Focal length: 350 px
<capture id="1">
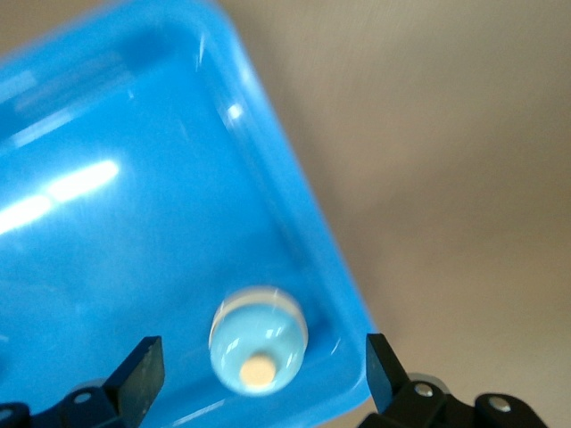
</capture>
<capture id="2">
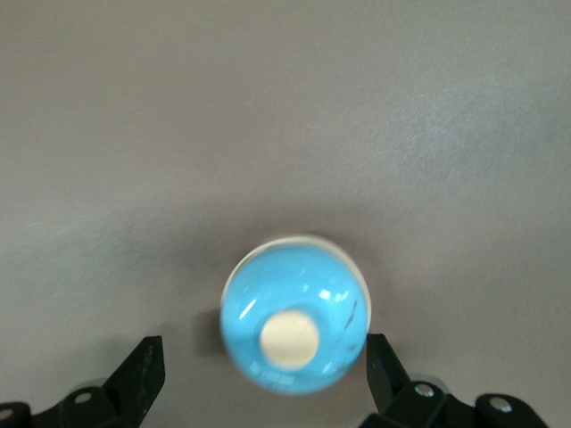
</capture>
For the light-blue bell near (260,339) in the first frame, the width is 0.060 m.
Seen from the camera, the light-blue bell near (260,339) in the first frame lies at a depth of 0.195 m.
